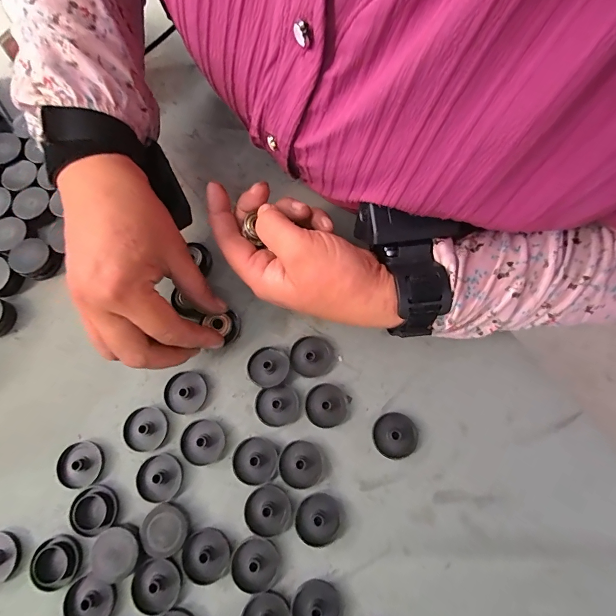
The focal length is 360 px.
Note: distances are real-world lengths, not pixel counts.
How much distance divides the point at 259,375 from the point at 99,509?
14.8 centimetres

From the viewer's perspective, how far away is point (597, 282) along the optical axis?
0.811 ft

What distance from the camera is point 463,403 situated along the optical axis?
0.283 metres

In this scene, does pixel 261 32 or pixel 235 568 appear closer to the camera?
pixel 261 32

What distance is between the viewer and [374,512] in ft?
0.851

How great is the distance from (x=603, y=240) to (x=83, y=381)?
40.5 cm

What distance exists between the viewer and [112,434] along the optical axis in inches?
11.03

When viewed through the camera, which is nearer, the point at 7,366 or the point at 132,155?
the point at 132,155

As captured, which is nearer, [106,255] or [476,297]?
[106,255]

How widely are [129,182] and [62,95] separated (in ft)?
0.210

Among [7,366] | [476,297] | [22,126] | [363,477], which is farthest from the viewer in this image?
[22,126]

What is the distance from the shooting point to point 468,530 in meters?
0.258

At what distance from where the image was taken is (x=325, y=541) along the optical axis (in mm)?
254

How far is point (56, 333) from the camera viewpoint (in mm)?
303

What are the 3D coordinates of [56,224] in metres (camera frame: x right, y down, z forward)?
(-0.223, -0.074, 0.321)

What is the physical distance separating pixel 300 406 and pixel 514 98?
23.0 cm

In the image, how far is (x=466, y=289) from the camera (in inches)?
9.47

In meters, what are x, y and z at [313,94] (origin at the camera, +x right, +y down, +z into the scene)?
(0.003, -0.120, 0.202)

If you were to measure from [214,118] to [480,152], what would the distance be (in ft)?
0.917

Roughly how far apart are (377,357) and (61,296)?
0.894 ft

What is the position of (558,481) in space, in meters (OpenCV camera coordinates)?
(0.182, 0.126, 0.262)

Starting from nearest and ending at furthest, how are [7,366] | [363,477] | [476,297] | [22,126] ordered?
[476,297] < [363,477] < [7,366] < [22,126]

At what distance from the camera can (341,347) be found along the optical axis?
29.6cm
